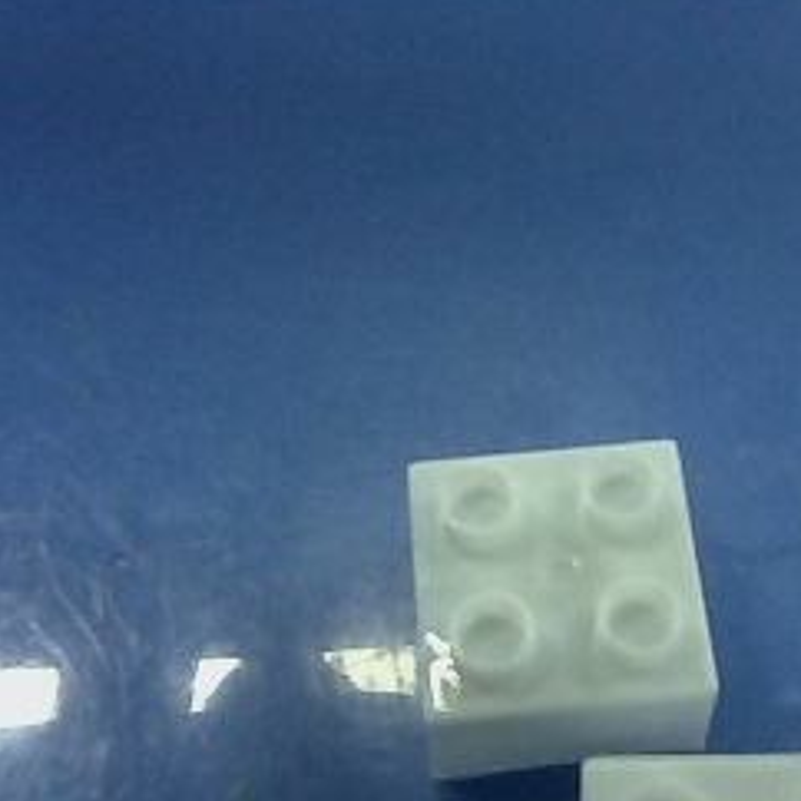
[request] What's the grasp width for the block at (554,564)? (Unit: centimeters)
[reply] roughly 3.2 centimeters
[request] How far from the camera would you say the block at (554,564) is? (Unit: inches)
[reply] About 6.9 inches from the camera.
